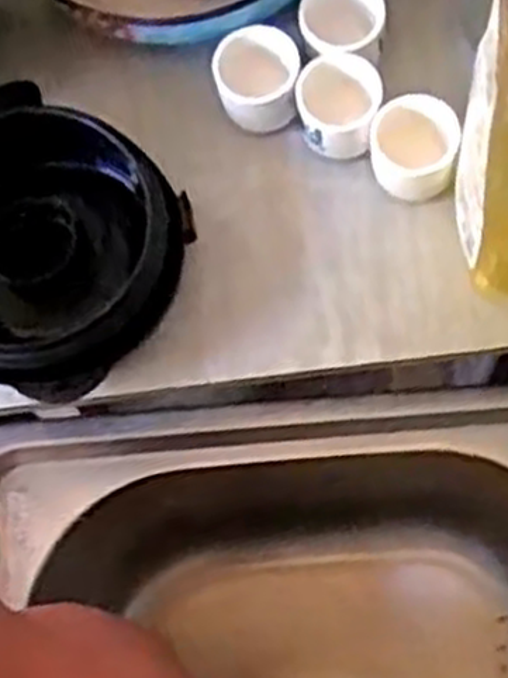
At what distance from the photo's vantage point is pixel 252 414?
0.563 m

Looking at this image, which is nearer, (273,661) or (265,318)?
(265,318)

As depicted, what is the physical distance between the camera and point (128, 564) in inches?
26.29

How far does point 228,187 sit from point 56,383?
0.474 ft

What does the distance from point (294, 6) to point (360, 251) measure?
0.130 m

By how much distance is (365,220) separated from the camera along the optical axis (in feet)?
1.754

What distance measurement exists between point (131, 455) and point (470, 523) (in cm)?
23.2

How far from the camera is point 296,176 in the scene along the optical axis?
1.817ft

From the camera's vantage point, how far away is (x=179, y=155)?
57.1cm

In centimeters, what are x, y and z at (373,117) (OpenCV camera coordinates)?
(6.0, -10.8, 51.7)

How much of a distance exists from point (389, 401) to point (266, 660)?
236mm

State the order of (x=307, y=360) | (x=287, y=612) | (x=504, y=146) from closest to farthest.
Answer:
(x=504, y=146), (x=307, y=360), (x=287, y=612)

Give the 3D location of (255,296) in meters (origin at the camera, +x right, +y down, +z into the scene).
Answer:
(0.001, -0.021, 0.536)

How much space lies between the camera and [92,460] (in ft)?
1.852

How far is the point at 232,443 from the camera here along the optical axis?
0.562 m

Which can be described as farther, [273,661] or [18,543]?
[273,661]

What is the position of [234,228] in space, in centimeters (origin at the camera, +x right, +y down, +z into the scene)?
(-1.0, -5.7, 55.3)

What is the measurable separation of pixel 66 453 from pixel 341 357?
0.162 m

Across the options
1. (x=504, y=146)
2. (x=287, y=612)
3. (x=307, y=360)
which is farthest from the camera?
(x=287, y=612)

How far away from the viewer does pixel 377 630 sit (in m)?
0.671

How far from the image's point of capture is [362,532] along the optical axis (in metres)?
0.663

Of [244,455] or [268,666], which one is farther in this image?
[268,666]

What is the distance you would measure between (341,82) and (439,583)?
32.8 cm
